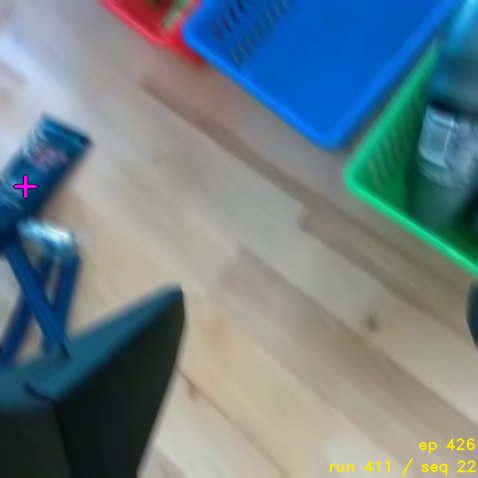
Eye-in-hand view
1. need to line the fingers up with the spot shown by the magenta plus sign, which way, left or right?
left
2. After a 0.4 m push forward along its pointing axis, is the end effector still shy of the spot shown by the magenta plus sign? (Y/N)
N
